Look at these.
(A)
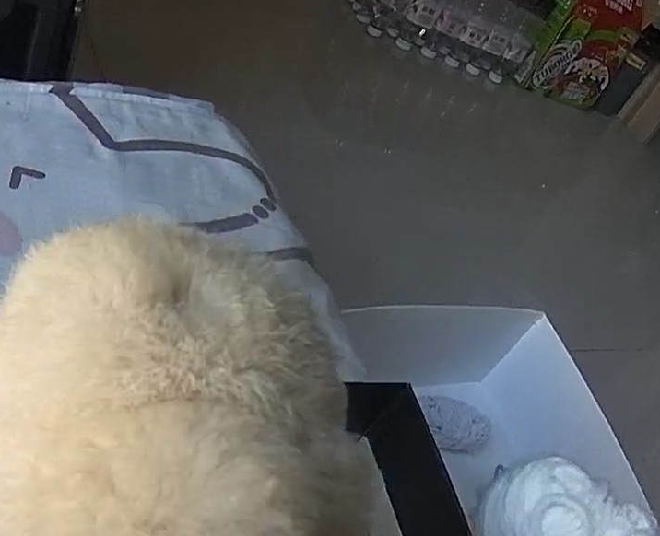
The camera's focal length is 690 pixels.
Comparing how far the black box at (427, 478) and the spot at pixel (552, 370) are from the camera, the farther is the spot at pixel (552, 370).
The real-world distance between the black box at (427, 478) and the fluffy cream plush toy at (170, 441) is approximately twenty-two centimetres.
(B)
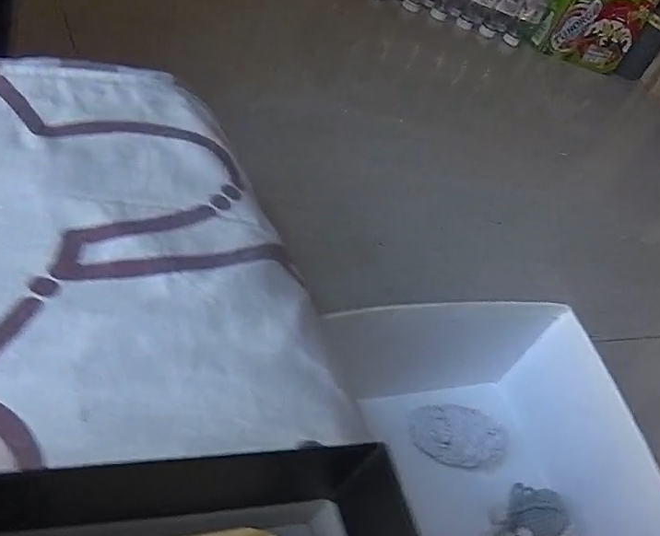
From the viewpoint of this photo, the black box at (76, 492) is nineteen centimetres away.
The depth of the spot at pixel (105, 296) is thirty-one centimetres.
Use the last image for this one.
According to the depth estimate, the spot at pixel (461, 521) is fifty-one centimetres from the camera.
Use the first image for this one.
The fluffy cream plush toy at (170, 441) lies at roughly ten centimetres from the camera.
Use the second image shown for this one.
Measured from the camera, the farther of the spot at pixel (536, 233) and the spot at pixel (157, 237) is the spot at pixel (536, 233).
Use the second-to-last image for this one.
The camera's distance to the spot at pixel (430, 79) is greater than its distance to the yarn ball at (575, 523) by one hundred sixteen centimetres.
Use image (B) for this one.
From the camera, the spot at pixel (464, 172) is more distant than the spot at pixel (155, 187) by fifty-three centimetres.
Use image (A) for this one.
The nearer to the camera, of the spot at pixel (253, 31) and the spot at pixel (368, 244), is the spot at pixel (368, 244).
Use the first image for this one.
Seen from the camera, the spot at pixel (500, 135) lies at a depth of one hundred twenty-seven centimetres.
